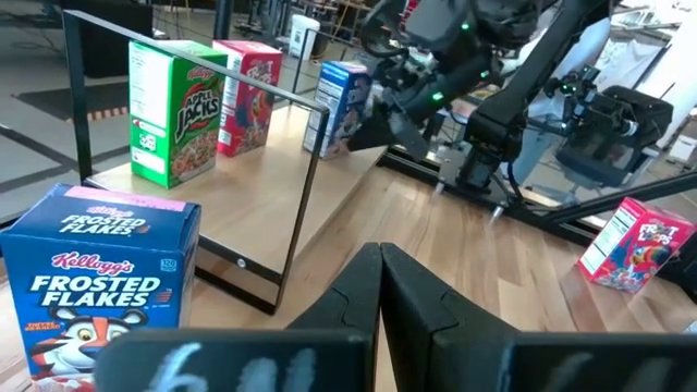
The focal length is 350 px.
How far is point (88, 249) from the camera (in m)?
0.154
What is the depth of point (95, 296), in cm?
16.7
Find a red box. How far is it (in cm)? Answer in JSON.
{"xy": [645, 233], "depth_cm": 45.3}
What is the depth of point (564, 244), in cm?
57.7
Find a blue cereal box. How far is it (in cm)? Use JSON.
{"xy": [342, 90], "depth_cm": 42.2}
